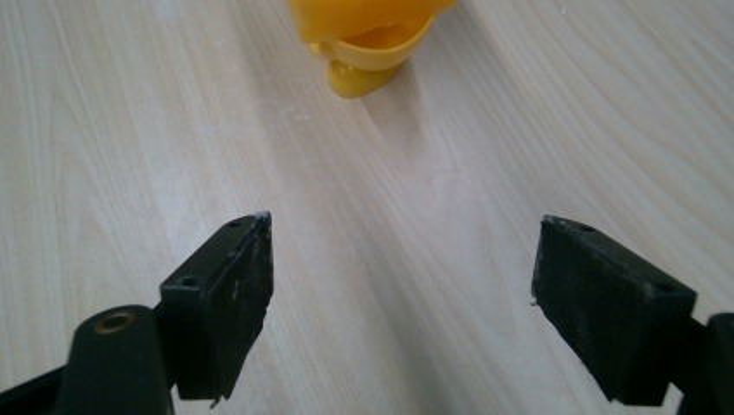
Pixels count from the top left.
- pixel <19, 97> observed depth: 22.1 centimeters.
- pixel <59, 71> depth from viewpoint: 22.6 centimeters.
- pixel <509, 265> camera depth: 18.5 centimeters.
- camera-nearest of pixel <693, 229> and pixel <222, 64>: Pixel <693, 229>.
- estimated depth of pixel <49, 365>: 17.6 centimeters.
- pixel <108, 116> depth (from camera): 21.7 centimeters.
